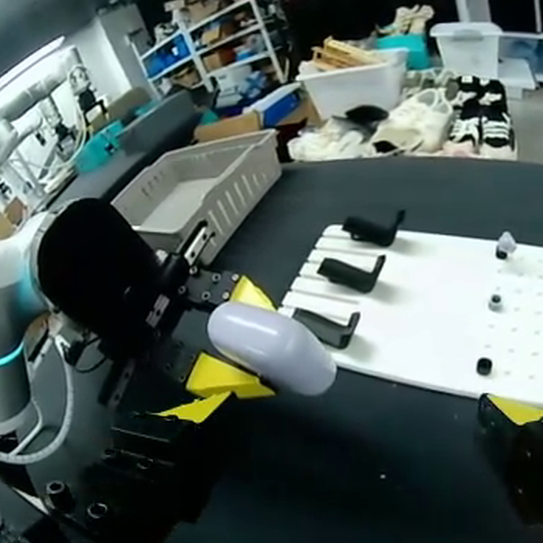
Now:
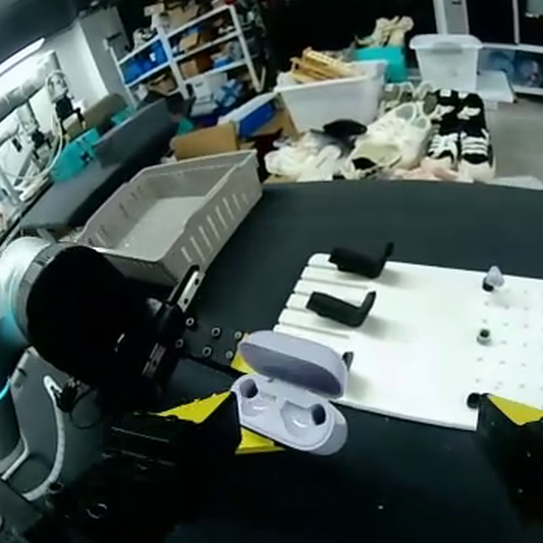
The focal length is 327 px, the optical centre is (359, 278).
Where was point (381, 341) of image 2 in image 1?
[390, 305]
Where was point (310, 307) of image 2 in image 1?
[321, 273]
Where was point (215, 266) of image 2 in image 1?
[234, 241]
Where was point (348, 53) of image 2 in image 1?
[370, 42]
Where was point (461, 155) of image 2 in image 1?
[483, 139]
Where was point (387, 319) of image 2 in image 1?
[397, 285]
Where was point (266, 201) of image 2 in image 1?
[285, 180]
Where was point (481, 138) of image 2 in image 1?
[503, 122]
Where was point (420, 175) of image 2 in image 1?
[439, 155]
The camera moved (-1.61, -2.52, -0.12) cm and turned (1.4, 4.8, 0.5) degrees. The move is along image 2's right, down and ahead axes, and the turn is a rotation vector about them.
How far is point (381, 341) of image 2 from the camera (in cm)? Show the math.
Match in image 1: (390, 305)
Lens distortion: small
Corrected for the turn = (390, 305) rotated by (-1.4, -4.8, -0.5) degrees = (363, 313)
Parallax in y = 313 - 341 = -28 px
Pixels from centre = 313 - 278 = 35 px
Depth = (focal length · move down - pixels from centre · move ahead) / parallax = (327 · (-2.52) - 35 · (-0.12)) / (-28) = (-824.04 - (-4.2)) / (-28) = -819.84 / (-28) = 29.3 cm
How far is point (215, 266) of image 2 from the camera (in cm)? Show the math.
Match in image 1: (234, 241)
Lens distortion: too large to triangulate
Depth by eye ≈ 42.0 cm
